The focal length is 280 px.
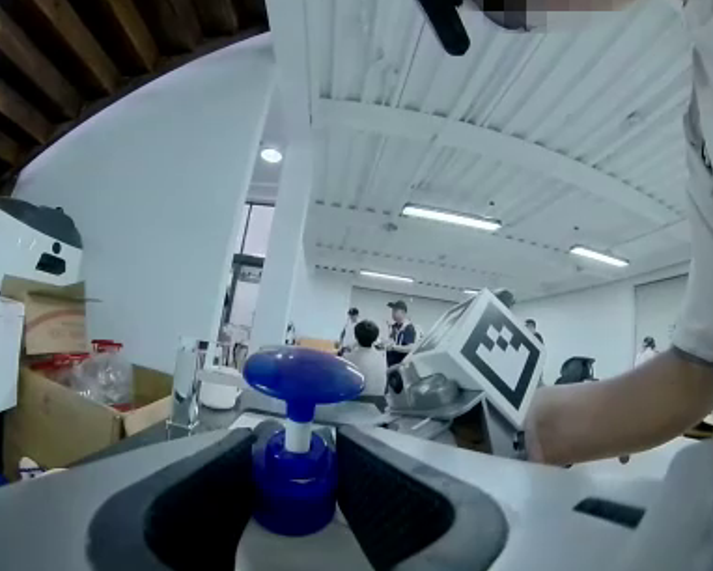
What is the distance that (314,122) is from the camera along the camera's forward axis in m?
2.054

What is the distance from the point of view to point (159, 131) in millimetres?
1208

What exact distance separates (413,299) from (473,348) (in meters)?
5.159

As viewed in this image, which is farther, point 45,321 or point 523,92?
point 523,92

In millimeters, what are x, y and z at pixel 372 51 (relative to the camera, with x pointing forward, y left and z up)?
(1603, -175, 1551)

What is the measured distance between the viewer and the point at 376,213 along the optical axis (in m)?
4.032

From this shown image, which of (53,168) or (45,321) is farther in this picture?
(53,168)

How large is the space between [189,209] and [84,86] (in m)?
1.090

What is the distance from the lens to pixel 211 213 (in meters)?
1.186

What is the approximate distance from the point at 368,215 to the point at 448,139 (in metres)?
1.986

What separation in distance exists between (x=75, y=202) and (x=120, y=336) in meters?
0.851

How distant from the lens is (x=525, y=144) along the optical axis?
2.272 meters

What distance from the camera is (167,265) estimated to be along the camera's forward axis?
1.104 meters

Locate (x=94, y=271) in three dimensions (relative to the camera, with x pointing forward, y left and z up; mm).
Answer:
(1018, 1278, 81)

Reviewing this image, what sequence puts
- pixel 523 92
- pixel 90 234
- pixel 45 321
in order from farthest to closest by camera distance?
pixel 523 92
pixel 90 234
pixel 45 321

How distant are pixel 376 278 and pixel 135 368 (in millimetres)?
4296

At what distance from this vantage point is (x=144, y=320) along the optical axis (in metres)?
1.044

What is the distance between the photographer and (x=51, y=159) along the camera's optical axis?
1.050 metres

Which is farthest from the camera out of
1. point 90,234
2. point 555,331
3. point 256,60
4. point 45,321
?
point 555,331

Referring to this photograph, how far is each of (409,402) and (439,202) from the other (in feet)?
12.216

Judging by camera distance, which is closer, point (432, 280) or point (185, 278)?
point (185, 278)

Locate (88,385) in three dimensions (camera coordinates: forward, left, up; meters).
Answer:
(0.702, 0.956, -0.373)

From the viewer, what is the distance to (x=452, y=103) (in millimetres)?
2013
